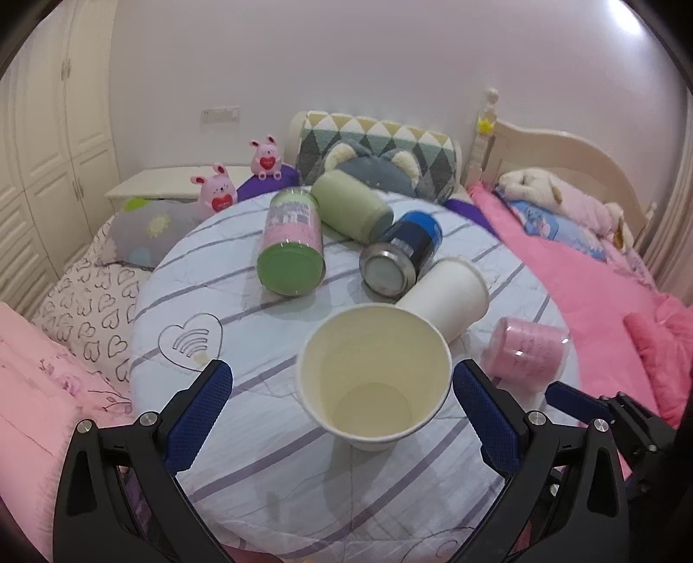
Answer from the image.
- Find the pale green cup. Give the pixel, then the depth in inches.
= (351, 203), 13.1 inches
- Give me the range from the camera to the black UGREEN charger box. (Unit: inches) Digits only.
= not visible
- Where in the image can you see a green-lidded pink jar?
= (292, 242)
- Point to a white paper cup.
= (375, 376)
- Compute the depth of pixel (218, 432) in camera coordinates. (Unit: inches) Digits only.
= 6.1
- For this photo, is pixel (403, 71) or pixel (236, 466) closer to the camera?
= pixel (236, 466)
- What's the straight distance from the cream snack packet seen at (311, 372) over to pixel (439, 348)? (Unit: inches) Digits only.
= no cream snack packet in view
